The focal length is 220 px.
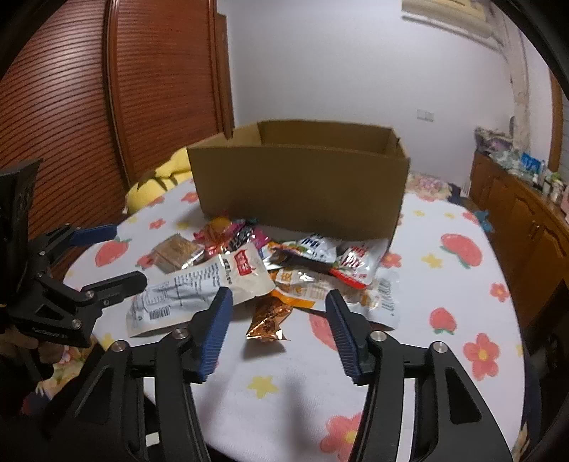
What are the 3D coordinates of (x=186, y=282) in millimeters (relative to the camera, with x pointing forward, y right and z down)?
(215, -97, 50)

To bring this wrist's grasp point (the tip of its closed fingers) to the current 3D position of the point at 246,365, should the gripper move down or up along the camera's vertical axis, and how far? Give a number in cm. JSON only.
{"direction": "down", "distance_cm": 7.3}

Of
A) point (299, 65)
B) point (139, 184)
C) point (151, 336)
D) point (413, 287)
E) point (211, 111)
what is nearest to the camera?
point (151, 336)

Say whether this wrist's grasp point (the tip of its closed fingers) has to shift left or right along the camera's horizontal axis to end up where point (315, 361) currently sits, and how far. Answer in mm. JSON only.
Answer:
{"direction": "right", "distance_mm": 30}

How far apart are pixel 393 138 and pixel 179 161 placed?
712mm

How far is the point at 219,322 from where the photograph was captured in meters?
0.092

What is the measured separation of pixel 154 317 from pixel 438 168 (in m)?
2.338

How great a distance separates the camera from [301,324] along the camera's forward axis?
0.190 meters

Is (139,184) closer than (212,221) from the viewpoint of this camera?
No

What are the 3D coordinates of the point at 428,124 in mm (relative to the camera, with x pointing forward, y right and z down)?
(1457, 1367, -1005)

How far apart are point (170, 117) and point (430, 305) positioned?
1174 millimetres

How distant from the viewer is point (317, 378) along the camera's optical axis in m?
0.146

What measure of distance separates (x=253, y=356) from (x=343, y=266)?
12.9cm

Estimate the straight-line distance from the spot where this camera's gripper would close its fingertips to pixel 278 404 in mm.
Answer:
93

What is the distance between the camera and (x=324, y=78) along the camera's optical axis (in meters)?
1.607

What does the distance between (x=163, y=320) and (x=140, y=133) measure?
90.9 centimetres

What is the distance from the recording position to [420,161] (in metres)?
1.693

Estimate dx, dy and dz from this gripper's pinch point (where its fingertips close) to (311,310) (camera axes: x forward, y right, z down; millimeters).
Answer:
(73, 31, 36)

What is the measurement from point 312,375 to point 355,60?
2180 mm

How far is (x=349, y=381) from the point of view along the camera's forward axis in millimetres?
140

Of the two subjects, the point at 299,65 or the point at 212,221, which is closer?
the point at 212,221

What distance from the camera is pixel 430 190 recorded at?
1.060 metres

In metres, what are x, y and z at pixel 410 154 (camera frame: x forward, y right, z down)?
(1.704, 1.253, -0.765)

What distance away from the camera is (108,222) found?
2.386 feet

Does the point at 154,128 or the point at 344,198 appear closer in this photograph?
the point at 344,198

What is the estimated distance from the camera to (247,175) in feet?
0.921

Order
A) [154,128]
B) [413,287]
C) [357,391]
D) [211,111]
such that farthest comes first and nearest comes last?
[211,111] > [154,128] > [413,287] > [357,391]
